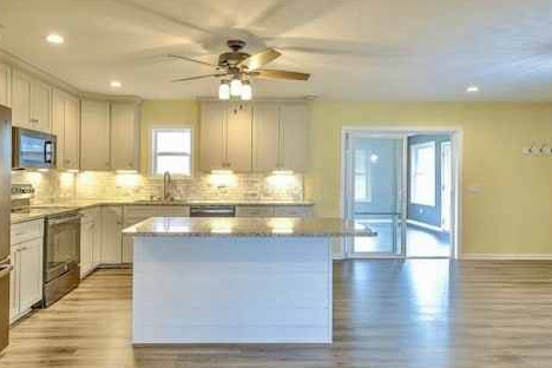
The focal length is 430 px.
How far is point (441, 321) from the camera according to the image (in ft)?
12.3

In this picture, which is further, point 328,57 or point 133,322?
point 328,57

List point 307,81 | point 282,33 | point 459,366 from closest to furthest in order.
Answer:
1. point 459,366
2. point 282,33
3. point 307,81

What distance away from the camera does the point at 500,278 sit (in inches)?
211

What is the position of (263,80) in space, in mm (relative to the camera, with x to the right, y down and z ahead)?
(-151, -1229, 5136)

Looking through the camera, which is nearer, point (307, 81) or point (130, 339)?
point (130, 339)

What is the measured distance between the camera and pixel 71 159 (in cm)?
558

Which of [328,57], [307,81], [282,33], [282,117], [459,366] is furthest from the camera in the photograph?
[282,117]

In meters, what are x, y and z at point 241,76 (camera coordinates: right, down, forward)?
(-0.29, -0.88, 3.52)

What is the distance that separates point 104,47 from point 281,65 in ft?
5.58

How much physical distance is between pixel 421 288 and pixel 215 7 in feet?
12.1

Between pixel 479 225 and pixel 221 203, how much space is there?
3.96 metres

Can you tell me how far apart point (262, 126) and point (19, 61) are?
3099mm

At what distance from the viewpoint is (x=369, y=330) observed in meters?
3.50

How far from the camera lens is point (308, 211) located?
19.7ft

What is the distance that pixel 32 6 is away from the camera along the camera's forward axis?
2.92m

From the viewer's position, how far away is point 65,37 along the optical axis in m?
3.56

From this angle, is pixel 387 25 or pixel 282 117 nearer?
pixel 387 25

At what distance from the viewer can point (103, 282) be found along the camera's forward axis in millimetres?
5011

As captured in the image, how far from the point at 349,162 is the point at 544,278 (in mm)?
2941

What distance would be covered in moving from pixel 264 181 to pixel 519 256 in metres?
4.06

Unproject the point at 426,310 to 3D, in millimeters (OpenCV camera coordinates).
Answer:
(1414, 1196, 4049)

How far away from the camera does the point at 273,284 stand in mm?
3207
